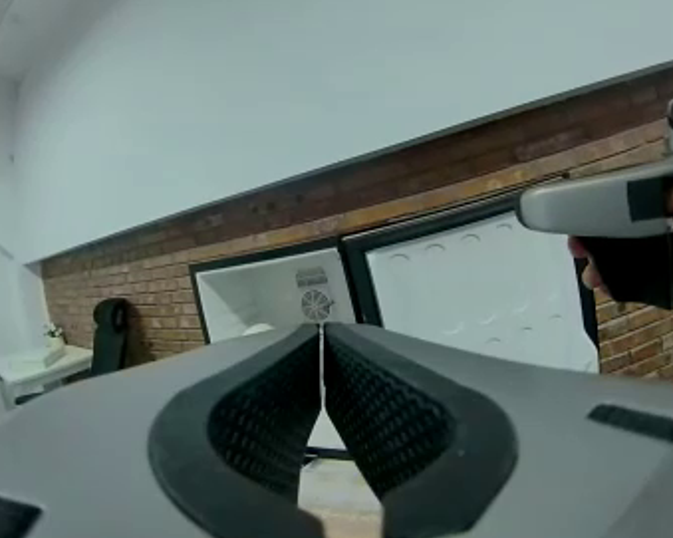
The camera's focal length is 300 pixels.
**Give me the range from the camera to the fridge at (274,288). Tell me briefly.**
It's about 83.0 centimeters away.

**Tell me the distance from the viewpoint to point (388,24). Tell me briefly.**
About 65.4 centimeters.

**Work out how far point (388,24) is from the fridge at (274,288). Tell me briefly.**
My estimate is 82.1 centimeters.

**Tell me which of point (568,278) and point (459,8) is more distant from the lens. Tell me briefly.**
My answer is point (459,8).

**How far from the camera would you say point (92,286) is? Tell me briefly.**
About 156.4 centimeters from the camera.

